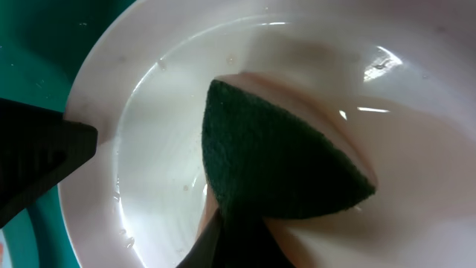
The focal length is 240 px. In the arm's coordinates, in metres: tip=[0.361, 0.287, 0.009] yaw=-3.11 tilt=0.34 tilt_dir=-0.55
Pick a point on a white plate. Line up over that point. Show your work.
White plate: pixel (394, 58)
Where the gripper would land: (241, 210)
Error right in the picture ≈ 0.048 m
Error up in the picture ≈ 0.062 m
Picture right, in the arm's axes = (cos(yaw), sin(yaw)) = (cos(-3.11), sin(-3.11)) = (-1.000, -0.032)
Picture up, in the arm's axes = (-sin(yaw), cos(yaw)) = (0.032, -1.000)
Move = error right · picture right + error up · picture up = 0.048 · (-1.000, -0.032) + 0.062 · (0.032, -1.000) = (-0.046, -0.064) m
New position = tip + move = (0.361, 0.287) + (-0.046, -0.064) = (0.315, 0.223) m
Distance to move = √((-0.046)² + (-0.064)²) = 0.079 m
Lined up before moving (within 0.02 m)? 0.079 ≥ 0.02, so no
